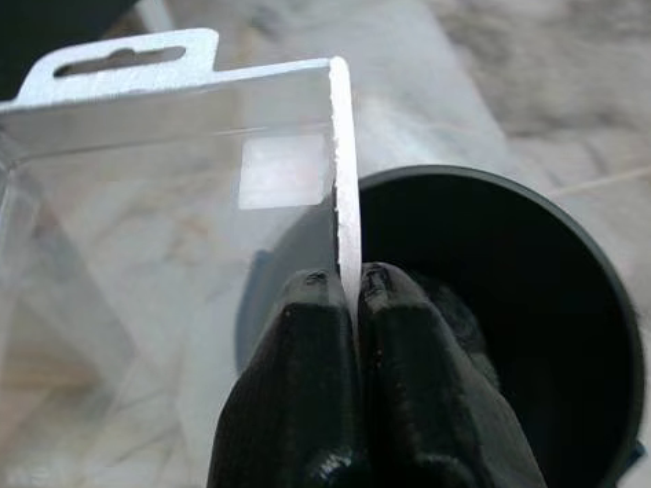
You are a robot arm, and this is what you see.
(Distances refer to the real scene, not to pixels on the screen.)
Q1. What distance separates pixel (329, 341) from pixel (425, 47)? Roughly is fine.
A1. About 82 centimeters, straight-line.

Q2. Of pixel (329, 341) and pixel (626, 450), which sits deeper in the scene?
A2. Looks like pixel (626, 450).

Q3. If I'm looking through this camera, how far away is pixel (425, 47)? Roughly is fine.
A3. Roughly 82 centimeters from the viewpoint.

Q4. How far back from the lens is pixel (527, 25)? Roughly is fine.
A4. Looks like 83 centimeters.

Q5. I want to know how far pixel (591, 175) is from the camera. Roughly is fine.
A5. Depth: 77 centimeters.

